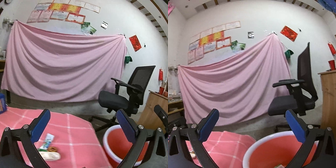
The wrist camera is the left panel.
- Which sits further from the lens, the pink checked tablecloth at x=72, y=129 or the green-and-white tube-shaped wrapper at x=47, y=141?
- The pink checked tablecloth
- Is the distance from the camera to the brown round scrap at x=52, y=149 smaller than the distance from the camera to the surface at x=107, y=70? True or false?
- True
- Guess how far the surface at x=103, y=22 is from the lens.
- 1021 millimeters
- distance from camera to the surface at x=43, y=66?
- 896 millimeters
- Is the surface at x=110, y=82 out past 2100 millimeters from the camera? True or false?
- False
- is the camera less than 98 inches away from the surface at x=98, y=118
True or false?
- True
